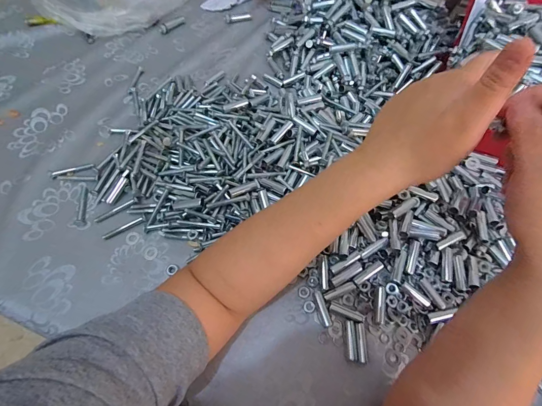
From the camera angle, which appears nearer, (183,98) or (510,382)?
(510,382)

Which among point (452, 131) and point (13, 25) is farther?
point (13, 25)

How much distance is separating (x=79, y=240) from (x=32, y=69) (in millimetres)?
342

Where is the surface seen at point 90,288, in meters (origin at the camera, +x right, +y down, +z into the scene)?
(-0.205, 0.098, 0.339)

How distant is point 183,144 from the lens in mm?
409

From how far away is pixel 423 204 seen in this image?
374 millimetres

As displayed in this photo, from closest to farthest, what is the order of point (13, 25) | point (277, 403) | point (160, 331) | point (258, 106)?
point (160, 331) → point (277, 403) → point (258, 106) → point (13, 25)

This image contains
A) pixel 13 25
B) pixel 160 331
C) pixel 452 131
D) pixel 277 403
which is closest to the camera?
pixel 452 131

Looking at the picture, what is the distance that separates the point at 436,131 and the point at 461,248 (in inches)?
9.04

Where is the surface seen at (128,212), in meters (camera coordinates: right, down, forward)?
(-0.183, 0.012, 0.381)

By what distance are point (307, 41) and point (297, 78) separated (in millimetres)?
74

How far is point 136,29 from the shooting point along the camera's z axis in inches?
21.44

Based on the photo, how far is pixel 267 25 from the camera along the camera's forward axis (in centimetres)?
56.5

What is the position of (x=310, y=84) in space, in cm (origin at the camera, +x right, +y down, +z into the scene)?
(6.4, -19.2, 48.2)

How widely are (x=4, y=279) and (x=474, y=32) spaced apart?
692mm

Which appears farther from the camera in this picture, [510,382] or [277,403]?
[277,403]

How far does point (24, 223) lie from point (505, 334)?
0.49m

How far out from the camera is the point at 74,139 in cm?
43.5

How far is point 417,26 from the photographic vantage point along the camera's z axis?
47.8 centimetres

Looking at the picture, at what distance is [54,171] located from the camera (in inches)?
15.71

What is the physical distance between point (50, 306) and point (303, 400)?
0.957ft

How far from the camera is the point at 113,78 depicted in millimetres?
491

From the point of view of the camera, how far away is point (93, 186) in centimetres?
39.3
